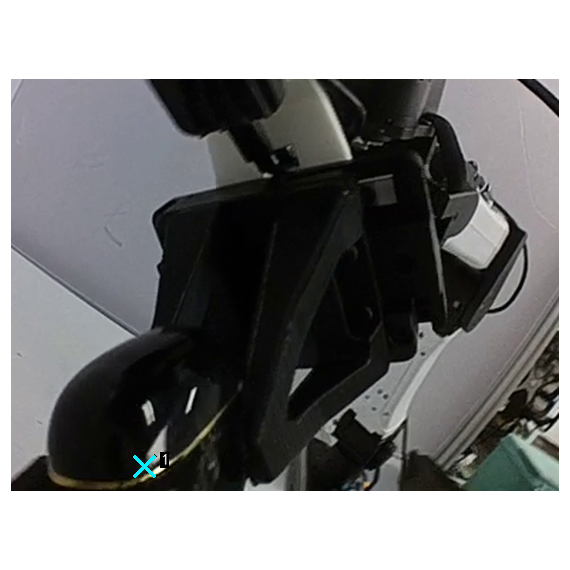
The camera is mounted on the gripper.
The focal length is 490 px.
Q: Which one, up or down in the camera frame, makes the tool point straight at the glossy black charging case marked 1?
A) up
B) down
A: A
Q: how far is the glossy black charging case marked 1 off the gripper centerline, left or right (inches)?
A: 0.6 inches left.
